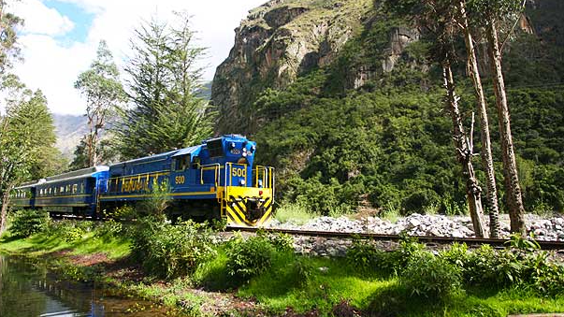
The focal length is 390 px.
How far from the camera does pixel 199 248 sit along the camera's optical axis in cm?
1055

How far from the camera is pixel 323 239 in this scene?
9.69 m

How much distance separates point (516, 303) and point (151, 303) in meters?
7.32

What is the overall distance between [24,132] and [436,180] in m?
25.9

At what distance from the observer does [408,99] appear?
38269 millimetres

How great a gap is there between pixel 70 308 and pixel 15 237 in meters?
16.4

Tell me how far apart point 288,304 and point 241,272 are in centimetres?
178

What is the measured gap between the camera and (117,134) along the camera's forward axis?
2649 centimetres

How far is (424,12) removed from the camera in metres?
13.0

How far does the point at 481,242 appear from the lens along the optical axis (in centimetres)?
819

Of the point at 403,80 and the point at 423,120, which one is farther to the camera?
the point at 403,80

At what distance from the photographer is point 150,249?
38.0ft

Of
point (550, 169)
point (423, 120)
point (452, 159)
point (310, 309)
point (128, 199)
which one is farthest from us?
point (423, 120)

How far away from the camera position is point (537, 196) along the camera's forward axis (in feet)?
71.0

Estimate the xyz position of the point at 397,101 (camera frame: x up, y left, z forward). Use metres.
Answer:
(5.57, -11.26, 38.55)

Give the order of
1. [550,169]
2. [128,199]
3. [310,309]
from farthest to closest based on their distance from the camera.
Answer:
[550,169] → [128,199] → [310,309]

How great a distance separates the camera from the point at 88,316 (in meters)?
8.12

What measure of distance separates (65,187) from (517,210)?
26.9m

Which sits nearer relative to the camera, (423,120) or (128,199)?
(128,199)

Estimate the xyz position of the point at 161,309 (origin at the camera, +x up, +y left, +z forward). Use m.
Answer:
(-3.33, 2.66, 8.55)

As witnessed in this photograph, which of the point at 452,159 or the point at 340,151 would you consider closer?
the point at 452,159

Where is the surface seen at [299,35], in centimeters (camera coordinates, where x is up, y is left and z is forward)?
(1949, -274, 6167)

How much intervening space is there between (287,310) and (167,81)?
69.3 ft
